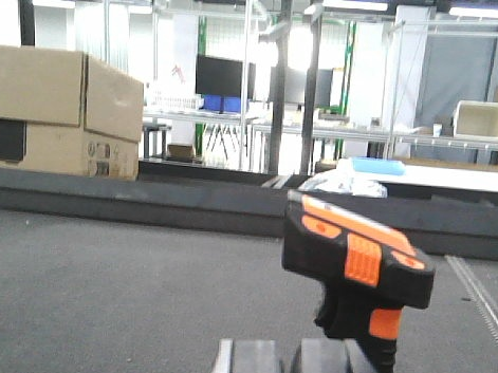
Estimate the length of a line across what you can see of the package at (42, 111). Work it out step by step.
Physical size ≈ 22.1 cm
Opposite edges: (37, 170), (49, 50)
Size in pixels = √((49 − 37)² + (170 − 50)²) = 121 px
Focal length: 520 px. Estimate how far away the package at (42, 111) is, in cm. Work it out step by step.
Distance from the camera = focal length × physical size ÷ size in pixels = 520 × 22.1 ÷ 121 = 95.0 cm
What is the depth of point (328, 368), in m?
0.106
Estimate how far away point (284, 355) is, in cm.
52.1
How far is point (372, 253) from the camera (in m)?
0.303
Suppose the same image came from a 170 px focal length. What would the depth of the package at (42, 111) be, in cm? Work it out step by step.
Distance from the camera = focal length × physical size ÷ size in pixels = 170 × 22.1 ÷ 121 = 31.0 cm
